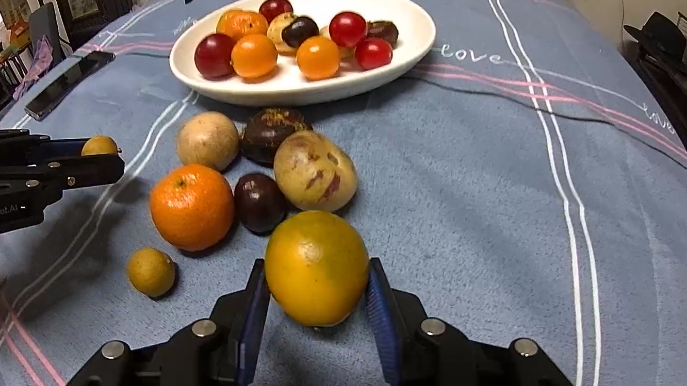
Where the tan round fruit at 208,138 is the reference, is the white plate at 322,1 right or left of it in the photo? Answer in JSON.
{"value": "right"}
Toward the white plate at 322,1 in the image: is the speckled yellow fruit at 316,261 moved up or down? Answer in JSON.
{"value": "up"}
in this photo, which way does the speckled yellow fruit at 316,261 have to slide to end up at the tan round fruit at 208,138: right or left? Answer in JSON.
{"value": "left"}
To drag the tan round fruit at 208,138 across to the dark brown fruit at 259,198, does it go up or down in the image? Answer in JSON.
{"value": "down"}
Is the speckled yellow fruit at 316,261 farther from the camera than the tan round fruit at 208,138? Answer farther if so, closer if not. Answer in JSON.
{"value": "closer"}
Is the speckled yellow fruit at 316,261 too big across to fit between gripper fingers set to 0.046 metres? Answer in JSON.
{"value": false}
